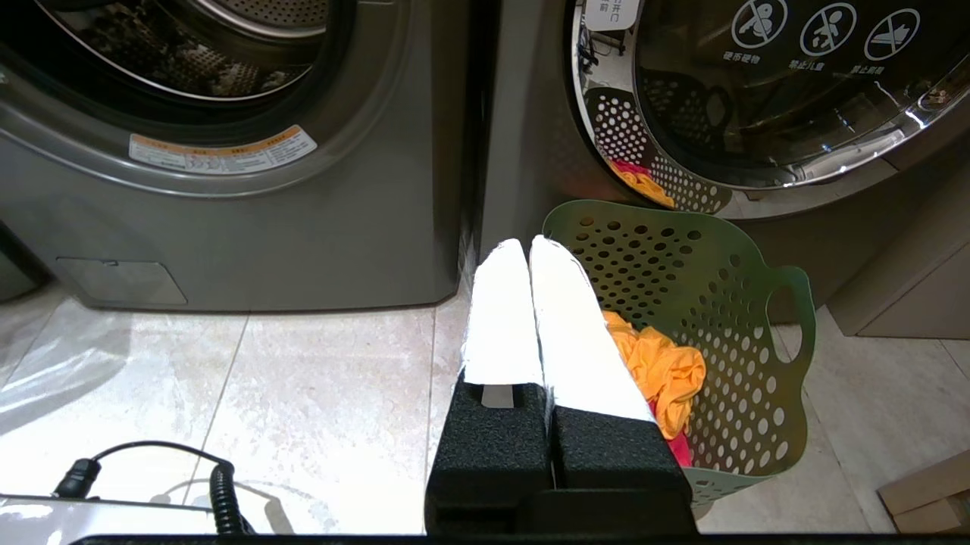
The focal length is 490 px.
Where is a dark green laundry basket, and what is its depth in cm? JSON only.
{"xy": [720, 303], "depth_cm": 70.5}
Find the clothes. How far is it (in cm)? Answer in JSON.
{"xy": [662, 371], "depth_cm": 68.1}
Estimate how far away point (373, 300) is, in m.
0.87
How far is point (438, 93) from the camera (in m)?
0.59
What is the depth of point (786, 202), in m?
0.66
